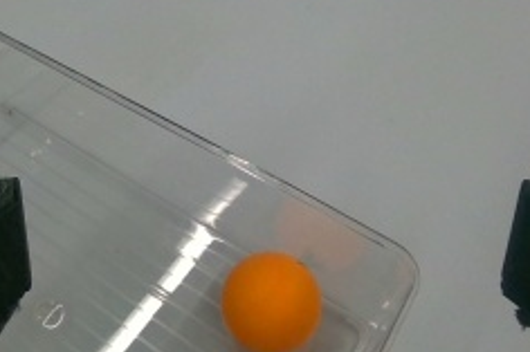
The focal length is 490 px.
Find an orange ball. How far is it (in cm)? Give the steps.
Pixel: (270, 290)
Edges: (223, 303), (320, 303)
Size in pixels = 320 - 223 = 97 px
Physical size ~ 3.8 cm
Depth = focal length * physical size / size in pixels = 490 * 3.8 / 97 = 19.2 cm
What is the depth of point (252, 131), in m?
0.282
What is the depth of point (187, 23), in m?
0.341
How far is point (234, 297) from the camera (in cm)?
18.9
